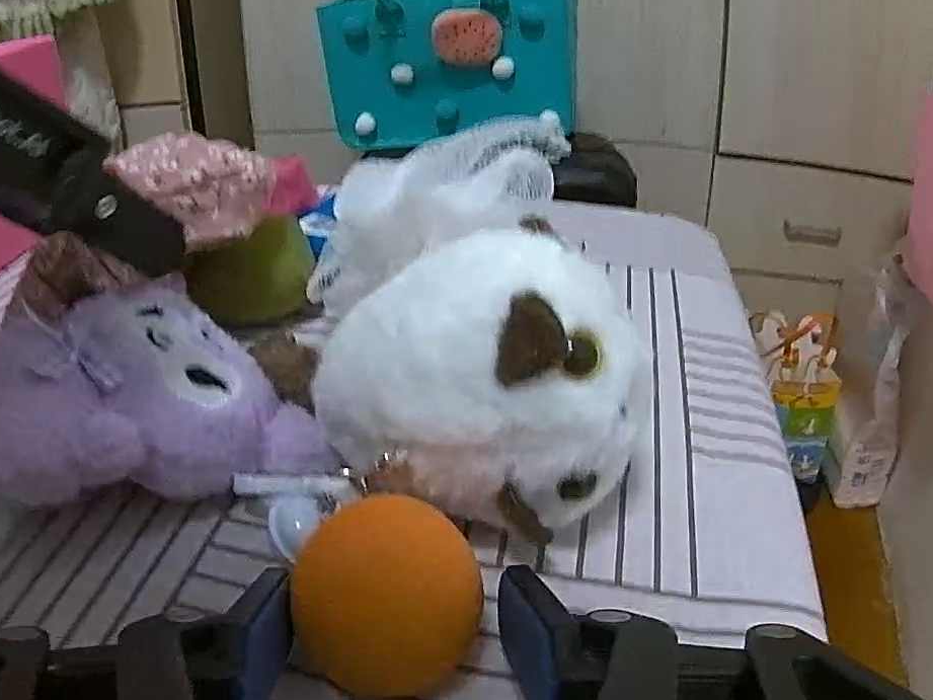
Query: Reading the picture like a line of English text, which of the white plush at x=478, y=374 or the purple plush at x=113, y=404 would you reach first?
Result: the purple plush
Query: To help a person at the camera spot the orange ball, should I tell them it's right or left of the purple plush at x=113, y=404?
Result: right
Query: If objects in the photo were listed from top to bottom, which of the orange ball or the white plush at x=478, y=374 would come earlier?
Result: the white plush
